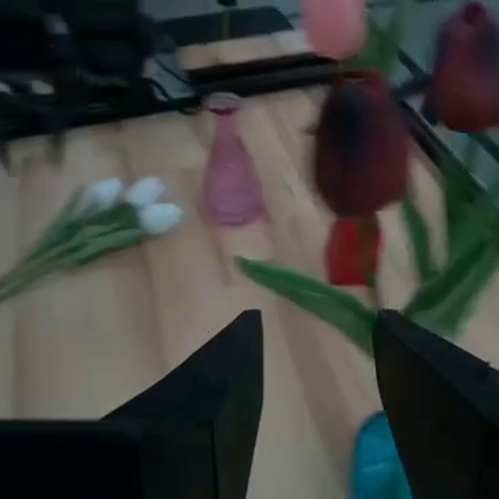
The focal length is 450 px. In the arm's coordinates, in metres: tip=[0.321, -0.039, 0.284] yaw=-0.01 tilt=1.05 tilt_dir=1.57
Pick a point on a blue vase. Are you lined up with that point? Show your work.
Blue vase: pixel (379, 473)
Where the gripper would land, going straight down: below the image
Error right in the image ≈ 0.055 m
Error up in the image ≈ 0.026 m
Image right, in the arm's axes = (cos(yaw), sin(yaw)) = (cos(-0.01), sin(-0.01)) = (1.000, -0.010)
Image up, in the arm's axes = (-sin(yaw), cos(yaw)) = (0.010, 1.000)
Move = error right × image right + error up × image up = 0.055 × (1.000, -0.010) + 0.026 × (0.010, 1.000) = (0.055, 0.025) m
Goal = tip + move = (0.321, -0.039) + (0.055, 0.025) = (0.376, -0.014) m
Distance to move = √(0.055² + 0.025²) = 0.060 m
Lined up (within 0.02 m)? 0.060 ≥ 0.02, so no
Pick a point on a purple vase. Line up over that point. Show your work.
Purple vase: pixel (234, 200)
Where the gripper would land, going straight down: below the image
Error right in the image ≈ -0.066 m
Error up in the image ≈ 0.308 m
Image right, in the arm's axes = (cos(yaw), sin(yaw)) = (cos(-0.01), sin(-0.01)) = (1.000, -0.010)
Image up, in the arm's axes = (-sin(yaw), cos(yaw)) = (0.010, 1.000)
Move = error right × image right + error up × image up = -0.066 × (1.000, -0.010) + 0.308 × (0.010, 1.000) = (-0.063, 0.309) m
Goal = tip + move = (0.321, -0.039) + (-0.063, 0.309) = (0.258, 0.270) m
Distance to move = √((-0.063)² + 0.309²) = 0.315 m
Already lined up (within 0.02 m)? 0.315 ≥ 0.02, so no
